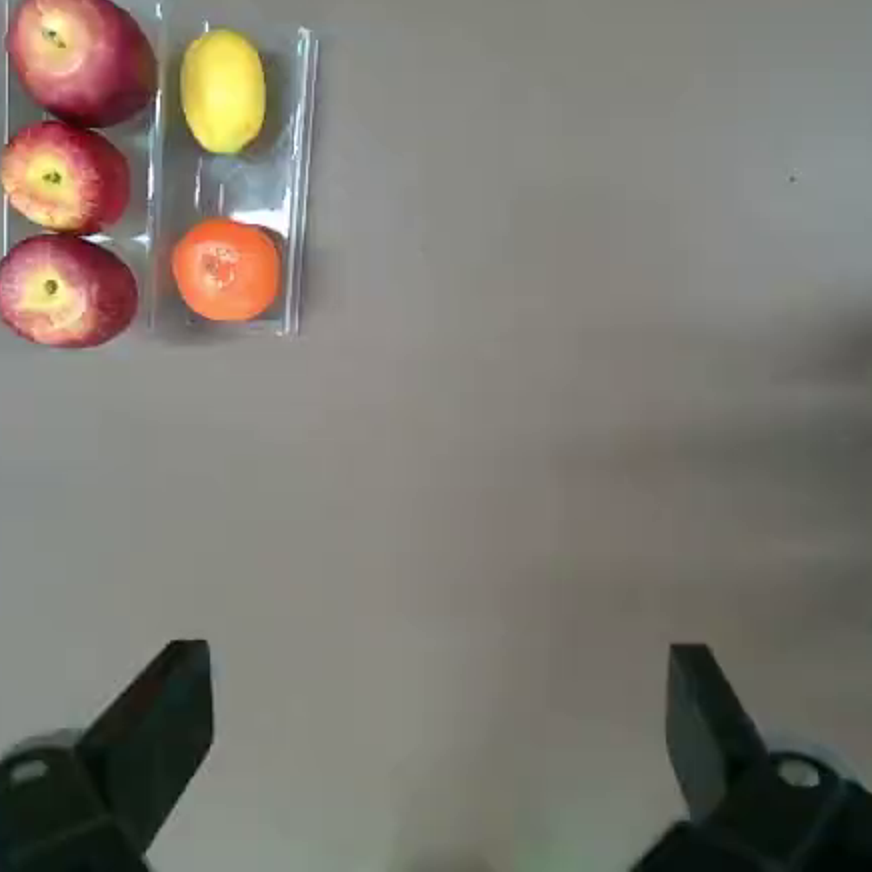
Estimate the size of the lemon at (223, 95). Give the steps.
True size ≈ 8.2 cm
Edge pixels: (223, 29), (223, 153)
Apparent size = 153 − 29 = 124 px
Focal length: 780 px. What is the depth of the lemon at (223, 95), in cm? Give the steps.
Depth = focal length × true size ÷ apparent size = 780 × 8.2 ÷ 124 = 51.6 cm
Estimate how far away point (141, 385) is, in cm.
64.2
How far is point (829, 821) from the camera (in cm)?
8.7
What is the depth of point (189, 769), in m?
0.13
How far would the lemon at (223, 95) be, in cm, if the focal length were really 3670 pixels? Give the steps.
Depth = focal length × true size ÷ apparent size = 3670 × 8.2 ÷ 124 = 242.7 cm
